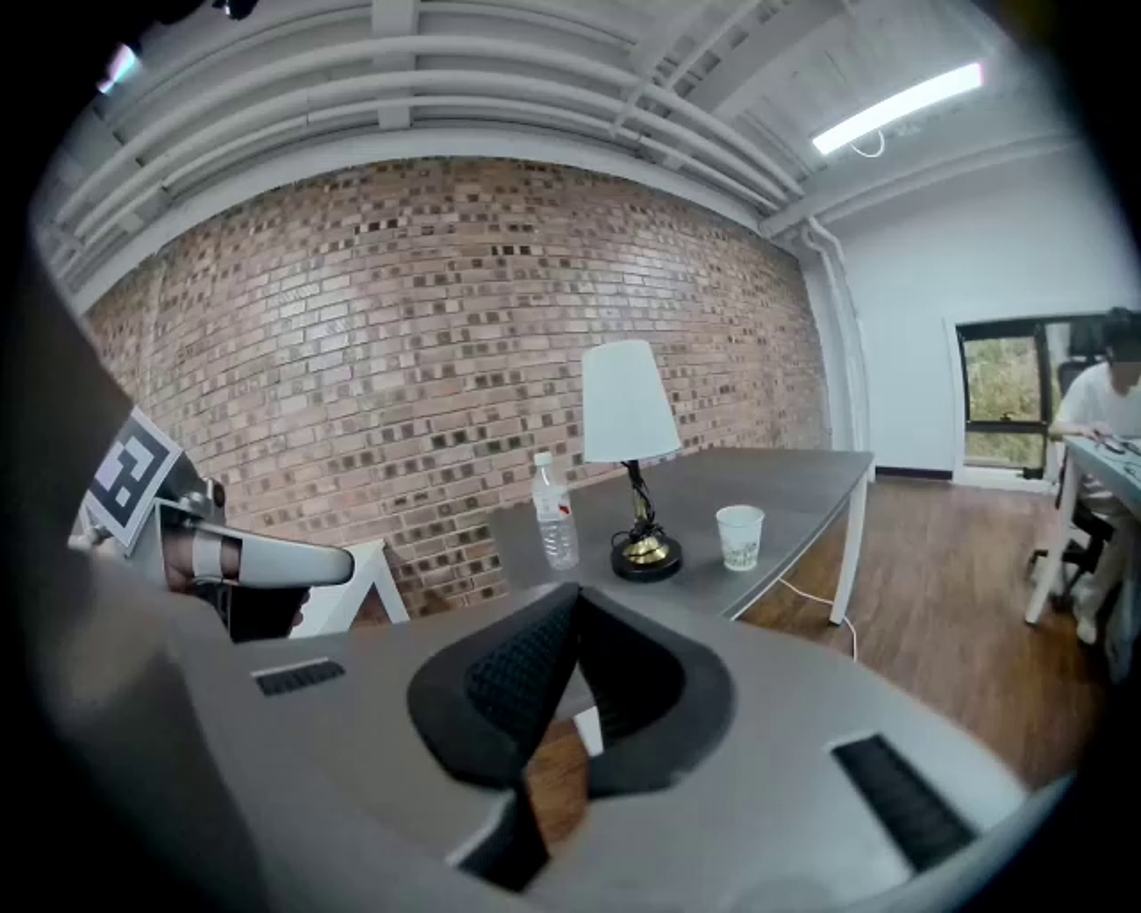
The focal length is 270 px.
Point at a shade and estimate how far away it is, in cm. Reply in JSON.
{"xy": [628, 419], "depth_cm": 36.9}
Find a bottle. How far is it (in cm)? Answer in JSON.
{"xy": [548, 489], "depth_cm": 48.0}
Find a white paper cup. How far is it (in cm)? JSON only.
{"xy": [735, 528], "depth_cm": 36.4}
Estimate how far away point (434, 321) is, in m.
0.853
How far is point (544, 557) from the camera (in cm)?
56.1
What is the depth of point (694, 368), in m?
1.329
